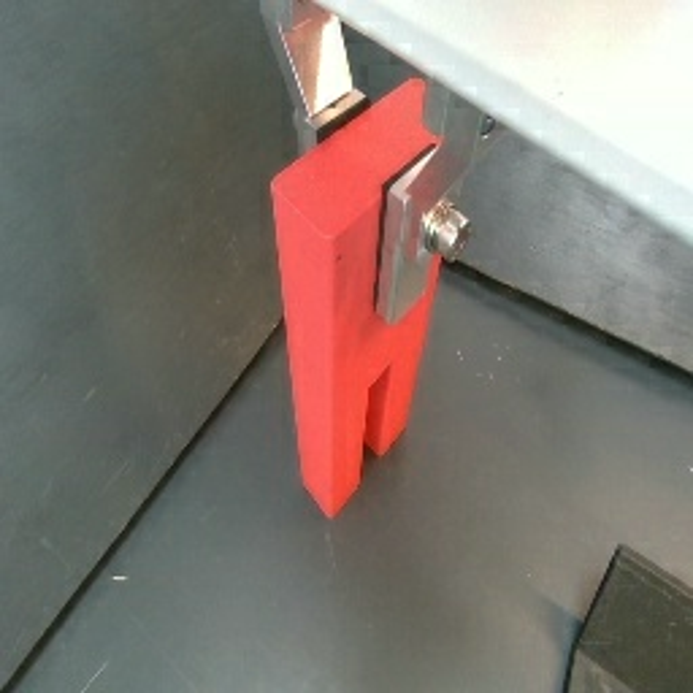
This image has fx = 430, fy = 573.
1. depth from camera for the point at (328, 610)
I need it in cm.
20.5 cm
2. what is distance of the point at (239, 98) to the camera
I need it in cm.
27.9 cm
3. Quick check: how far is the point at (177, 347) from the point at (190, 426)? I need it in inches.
1.4 in
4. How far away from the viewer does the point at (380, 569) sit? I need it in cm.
21.3 cm
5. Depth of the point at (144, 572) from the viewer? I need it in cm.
21.6 cm
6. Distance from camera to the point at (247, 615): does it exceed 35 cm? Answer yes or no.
no
